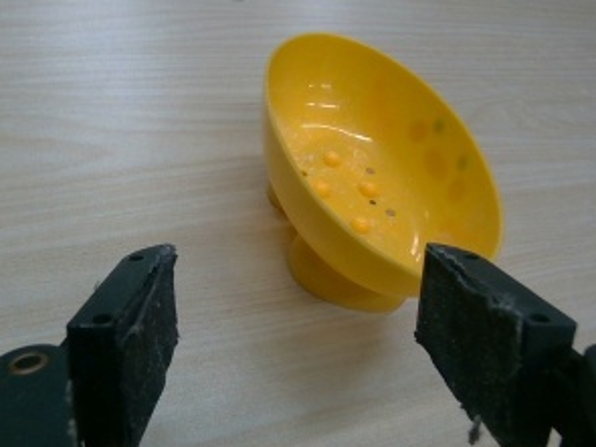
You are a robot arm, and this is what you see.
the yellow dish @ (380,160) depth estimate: 0.19 meters
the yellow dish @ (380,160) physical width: 0.08 meters
